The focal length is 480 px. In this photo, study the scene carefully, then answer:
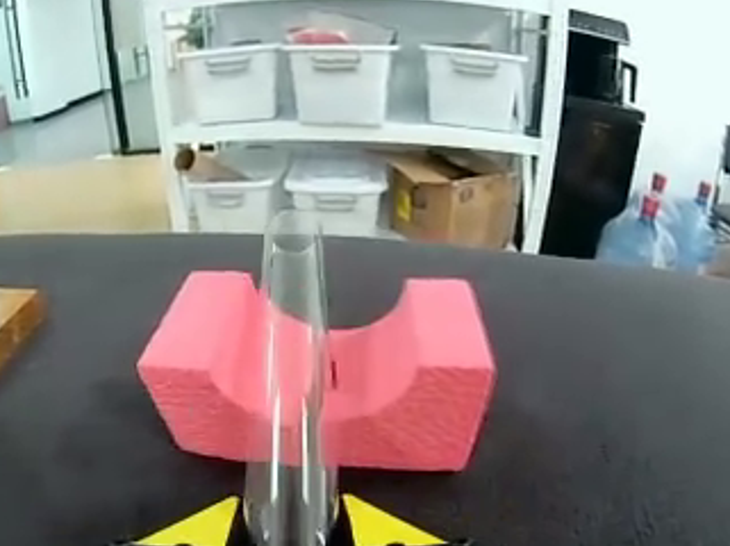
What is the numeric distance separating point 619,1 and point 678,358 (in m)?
1.840

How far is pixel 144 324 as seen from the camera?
0.603 ft

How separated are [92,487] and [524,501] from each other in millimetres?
125

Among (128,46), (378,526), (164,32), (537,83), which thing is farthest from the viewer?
(128,46)

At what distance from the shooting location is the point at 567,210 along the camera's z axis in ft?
5.005

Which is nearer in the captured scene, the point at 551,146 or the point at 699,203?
the point at 551,146

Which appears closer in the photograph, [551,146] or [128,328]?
[128,328]

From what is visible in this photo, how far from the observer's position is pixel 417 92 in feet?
5.385

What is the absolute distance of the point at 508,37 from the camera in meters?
1.572

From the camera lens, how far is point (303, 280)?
0.449ft

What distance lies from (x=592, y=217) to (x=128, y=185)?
2465mm

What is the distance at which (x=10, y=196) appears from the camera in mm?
2591

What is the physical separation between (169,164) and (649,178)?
1.810m

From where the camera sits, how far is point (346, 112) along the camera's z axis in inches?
49.93

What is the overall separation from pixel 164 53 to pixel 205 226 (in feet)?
1.941

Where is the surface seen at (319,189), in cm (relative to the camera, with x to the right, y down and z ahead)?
(-13.0, -24.6, 140.2)

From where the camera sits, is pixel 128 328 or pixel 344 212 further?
pixel 344 212

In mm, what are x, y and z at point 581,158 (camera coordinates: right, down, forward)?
(711, -387, 1437)

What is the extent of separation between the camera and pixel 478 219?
1472 millimetres

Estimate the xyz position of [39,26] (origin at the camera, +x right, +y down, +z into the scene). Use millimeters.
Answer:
(-2630, -2223, 3001)

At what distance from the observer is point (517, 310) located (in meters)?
0.205

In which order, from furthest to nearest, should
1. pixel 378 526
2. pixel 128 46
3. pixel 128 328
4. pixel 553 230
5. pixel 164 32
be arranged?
pixel 128 46 → pixel 553 230 → pixel 164 32 → pixel 128 328 → pixel 378 526

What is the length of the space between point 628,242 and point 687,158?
0.800m
